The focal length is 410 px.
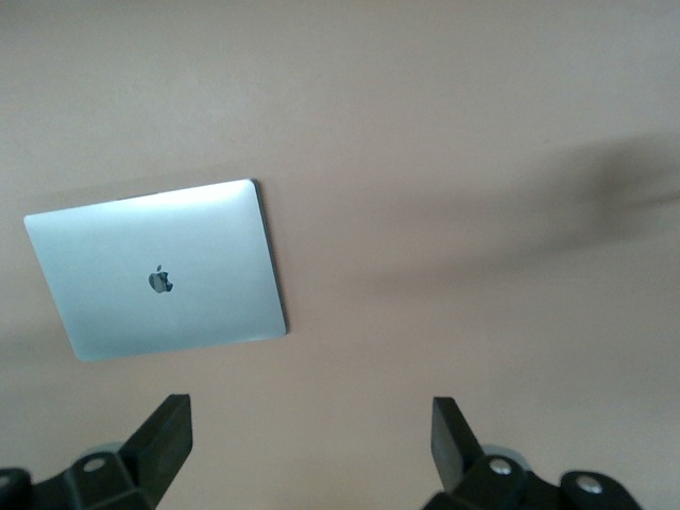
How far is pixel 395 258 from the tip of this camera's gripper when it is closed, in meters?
0.376

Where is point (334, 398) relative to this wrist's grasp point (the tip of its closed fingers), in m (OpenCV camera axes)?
(-0.001, 0.143, 0.421)

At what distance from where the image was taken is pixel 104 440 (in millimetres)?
619

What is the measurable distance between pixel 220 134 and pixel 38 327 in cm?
38.1

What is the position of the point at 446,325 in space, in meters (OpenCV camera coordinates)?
(0.139, 0.092, 0.549)

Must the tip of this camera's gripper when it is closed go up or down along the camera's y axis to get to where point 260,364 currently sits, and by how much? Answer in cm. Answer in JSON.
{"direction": "down", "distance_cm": 9.2}

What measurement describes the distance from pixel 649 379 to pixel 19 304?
875 millimetres

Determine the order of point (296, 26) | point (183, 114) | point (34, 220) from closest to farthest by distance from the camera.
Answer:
point (296, 26) < point (183, 114) < point (34, 220)

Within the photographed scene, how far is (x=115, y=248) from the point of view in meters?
0.529

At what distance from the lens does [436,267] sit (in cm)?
52.8

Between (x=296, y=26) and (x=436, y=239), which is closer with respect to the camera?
(x=296, y=26)

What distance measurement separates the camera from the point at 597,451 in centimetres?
59.2

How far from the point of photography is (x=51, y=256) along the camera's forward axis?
537mm

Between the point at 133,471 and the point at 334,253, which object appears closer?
the point at 133,471

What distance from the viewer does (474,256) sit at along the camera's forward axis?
523mm

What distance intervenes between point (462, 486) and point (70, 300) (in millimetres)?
603

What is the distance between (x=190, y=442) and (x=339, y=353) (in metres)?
0.421

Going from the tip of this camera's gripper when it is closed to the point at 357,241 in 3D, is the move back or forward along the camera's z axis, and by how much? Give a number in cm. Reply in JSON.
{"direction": "forward", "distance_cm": 35.9}

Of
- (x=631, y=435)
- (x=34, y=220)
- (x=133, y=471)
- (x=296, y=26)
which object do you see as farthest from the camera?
(x=631, y=435)

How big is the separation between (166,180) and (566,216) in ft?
1.639

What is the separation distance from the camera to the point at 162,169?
508mm

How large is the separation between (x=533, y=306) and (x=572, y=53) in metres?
0.304

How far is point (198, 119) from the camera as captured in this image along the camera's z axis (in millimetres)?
492

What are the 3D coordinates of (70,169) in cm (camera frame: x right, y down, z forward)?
(-34.2, -11.0, 51.3)

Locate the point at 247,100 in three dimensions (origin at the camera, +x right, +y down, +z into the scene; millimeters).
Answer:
(-113, -185, 484)

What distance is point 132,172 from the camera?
0.511 meters

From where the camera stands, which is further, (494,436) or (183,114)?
(494,436)
